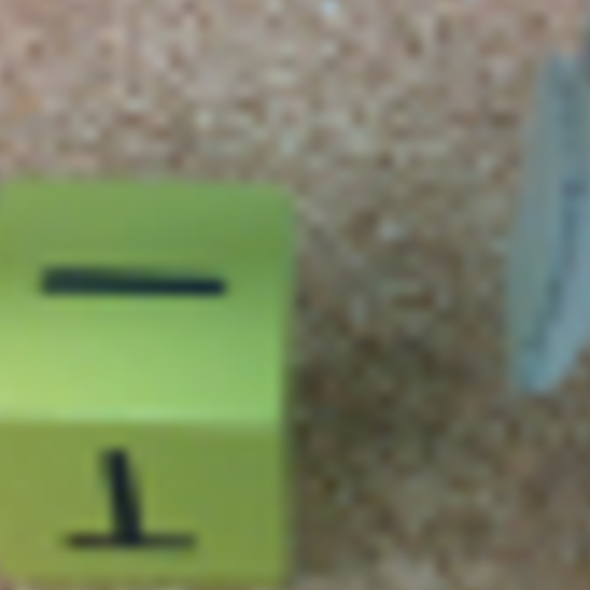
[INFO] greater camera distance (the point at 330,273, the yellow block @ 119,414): The point at 330,273
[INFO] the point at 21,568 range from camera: 167 millimetres
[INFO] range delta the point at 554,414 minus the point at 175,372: 27 millimetres
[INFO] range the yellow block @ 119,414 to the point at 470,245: 65 millimetres
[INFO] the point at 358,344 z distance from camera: 189 millimetres
